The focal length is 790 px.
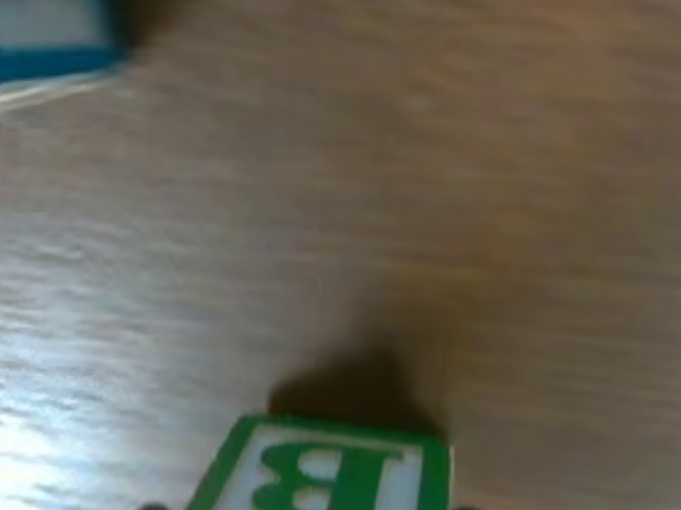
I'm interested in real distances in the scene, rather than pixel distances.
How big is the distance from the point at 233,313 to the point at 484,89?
45 millimetres

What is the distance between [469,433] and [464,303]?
1.8 cm

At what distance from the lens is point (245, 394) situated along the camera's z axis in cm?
11.3

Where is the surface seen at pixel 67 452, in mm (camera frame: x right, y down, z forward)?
(-43, 31, 124)

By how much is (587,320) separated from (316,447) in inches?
1.45

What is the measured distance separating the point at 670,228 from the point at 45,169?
82mm

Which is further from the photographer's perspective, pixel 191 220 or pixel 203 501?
pixel 191 220

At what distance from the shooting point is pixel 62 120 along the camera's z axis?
108mm

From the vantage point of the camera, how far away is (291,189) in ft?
0.336

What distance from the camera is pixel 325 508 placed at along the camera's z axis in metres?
0.087

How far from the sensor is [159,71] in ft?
0.336

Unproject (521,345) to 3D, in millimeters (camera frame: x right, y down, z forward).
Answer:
(23, 11, 101)

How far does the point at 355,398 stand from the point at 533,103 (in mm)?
45

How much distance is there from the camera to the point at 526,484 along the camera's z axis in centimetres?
10.6

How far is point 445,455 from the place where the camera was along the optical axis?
10.0 cm

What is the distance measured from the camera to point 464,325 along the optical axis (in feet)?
0.334

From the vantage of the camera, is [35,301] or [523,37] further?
[35,301]

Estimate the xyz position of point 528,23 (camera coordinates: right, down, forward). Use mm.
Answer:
(21, -26, 90)

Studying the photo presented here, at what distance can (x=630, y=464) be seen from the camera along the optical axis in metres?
0.101

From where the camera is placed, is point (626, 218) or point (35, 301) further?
point (35, 301)

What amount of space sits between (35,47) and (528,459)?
7.9cm
